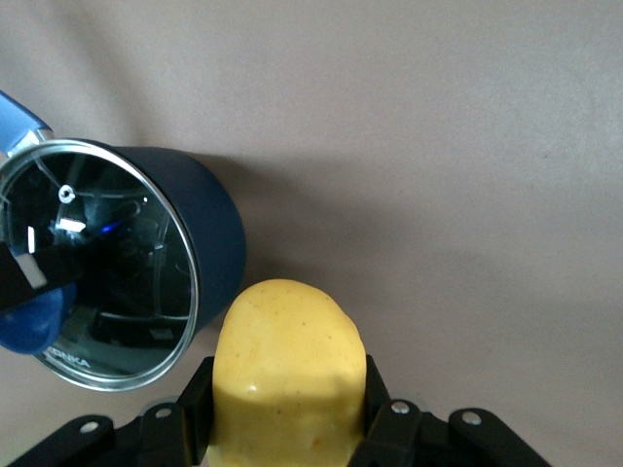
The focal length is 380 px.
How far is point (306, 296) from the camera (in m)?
0.14
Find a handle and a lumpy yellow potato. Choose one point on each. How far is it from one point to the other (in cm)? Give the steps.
Handle: pixel (22, 128), depth ≈ 24.1 cm
Lumpy yellow potato: pixel (288, 375), depth ≈ 11.4 cm
Offset in the image plane ≈ 21.2 cm
Depth offset = 24.1 - 11.4 = 12.7 cm
Total distance = sqrt(offset in the image plane^2 + depth offset^2) = sqrt(21.2^2 + 12.7^2) = 24.7 cm
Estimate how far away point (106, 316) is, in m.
0.27
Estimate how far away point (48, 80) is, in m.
0.31
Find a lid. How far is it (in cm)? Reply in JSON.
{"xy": [115, 328], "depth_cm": 27.3}
